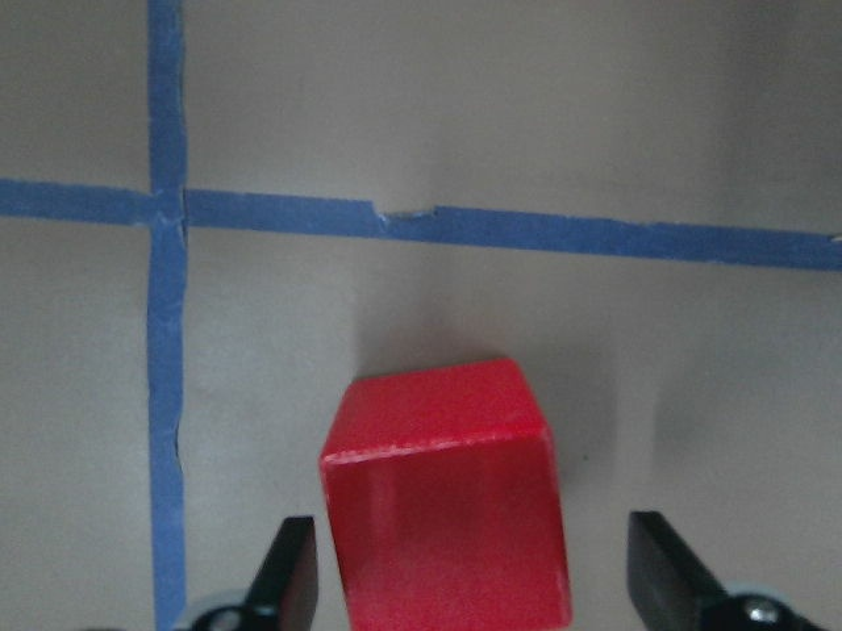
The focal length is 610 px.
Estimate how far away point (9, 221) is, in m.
0.165
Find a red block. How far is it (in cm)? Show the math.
Location: (440, 483)
Endpoints: (331, 522), (557, 489)
Size in pixels = √((557 - 331)² + (522 - 489)²) = 228 px
Actual size ≈ 4.8 cm
Depth = focal length · actual size / size in pixels = 610 · 4.8 / 228 = 12.8 cm
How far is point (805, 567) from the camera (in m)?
0.186
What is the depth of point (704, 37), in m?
0.153
